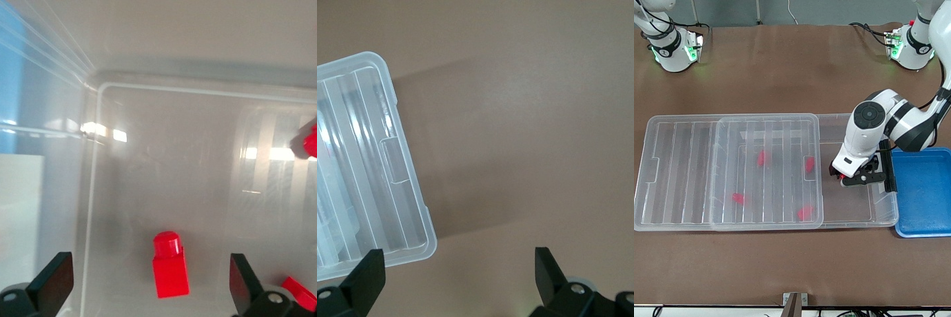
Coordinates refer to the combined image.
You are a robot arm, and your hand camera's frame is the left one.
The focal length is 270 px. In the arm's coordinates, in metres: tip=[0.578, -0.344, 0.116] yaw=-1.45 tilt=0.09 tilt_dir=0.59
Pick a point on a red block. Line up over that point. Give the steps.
Red block: pixel (170, 265)
Spot straight below the gripper: (163, 226)
Error right in the image ~ 0.007 m
Error up in the image ~ -0.030 m
Image right, in the arm's axes = (cos(yaw), sin(yaw)) = (cos(-1.45), sin(-1.45)) = (0.121, -0.993)
Image up, in the arm's axes = (-sin(yaw), cos(yaw)) = (0.993, 0.121)
Move = error right * image right + error up * image up = 0.007 * (0.121, -0.993) + (-0.030) * (0.993, 0.121) = (-0.029, -0.011) m
New position = tip + move = (0.578, -0.344) + (-0.029, -0.011) = (0.549, -0.355) m
Distance to move = sqrt((-0.029)**2 + (-0.011)**2) = 0.031 m
Lined up already (within 0.02 m)? 0.031 >= 0.02, so no
